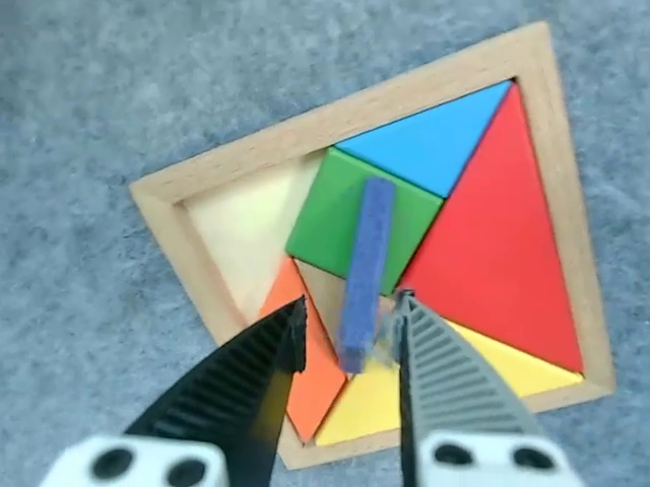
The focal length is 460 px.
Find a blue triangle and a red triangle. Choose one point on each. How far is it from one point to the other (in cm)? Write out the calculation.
Blue triangle: at (425, 147), depth: about 12.6 cm
Red triangle: at (483, 268), depth: about 13.9 cm
Difference in the image plane: about 4.0 cm
Depth difference = 13.9 - 12.6 = 1.3 cm
Total distance = sqrt(difference in the image plane^2 + depth difference^2) = sqrt(4.0^2 + 1.3^2) = 4.2 cm
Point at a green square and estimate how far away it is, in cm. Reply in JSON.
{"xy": [321, 238], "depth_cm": 13.7}
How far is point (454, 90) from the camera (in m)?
0.121
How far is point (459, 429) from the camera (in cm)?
8.1
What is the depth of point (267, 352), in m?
0.108
